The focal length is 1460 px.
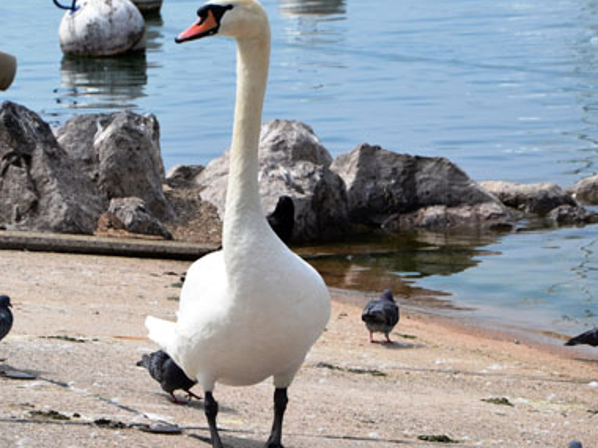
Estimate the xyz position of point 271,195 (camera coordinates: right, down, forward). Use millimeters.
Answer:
(-297, -305, 15762)

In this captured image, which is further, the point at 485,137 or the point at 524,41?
the point at 524,41

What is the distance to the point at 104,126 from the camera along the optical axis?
1631 cm

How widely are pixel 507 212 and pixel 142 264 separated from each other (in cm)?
567

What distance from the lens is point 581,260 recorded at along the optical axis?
15551 millimetres

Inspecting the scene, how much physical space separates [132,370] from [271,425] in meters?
1.18

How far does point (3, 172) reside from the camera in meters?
14.7

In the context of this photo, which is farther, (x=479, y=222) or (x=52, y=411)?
(x=479, y=222)

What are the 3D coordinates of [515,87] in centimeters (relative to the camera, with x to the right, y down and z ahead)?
(359, -228, 2452)

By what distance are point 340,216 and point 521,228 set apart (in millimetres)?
2096

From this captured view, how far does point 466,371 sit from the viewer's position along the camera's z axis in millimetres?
10357

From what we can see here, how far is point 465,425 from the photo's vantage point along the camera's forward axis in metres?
8.27

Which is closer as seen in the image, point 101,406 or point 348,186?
point 101,406

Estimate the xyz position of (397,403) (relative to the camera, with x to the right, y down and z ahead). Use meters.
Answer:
(0.57, 1.04, 8.59)

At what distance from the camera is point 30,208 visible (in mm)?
14330

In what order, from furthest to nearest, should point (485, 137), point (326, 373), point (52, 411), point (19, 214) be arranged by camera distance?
point (485, 137) > point (19, 214) > point (326, 373) > point (52, 411)

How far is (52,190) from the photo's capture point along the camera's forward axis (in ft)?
47.2

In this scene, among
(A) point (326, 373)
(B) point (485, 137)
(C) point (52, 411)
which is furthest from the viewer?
(B) point (485, 137)

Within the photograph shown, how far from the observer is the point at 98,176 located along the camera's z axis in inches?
617

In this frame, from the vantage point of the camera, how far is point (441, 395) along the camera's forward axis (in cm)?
927

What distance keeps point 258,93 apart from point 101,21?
20.5 metres

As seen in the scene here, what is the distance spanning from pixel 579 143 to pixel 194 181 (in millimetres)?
6198

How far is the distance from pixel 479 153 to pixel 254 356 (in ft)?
46.8
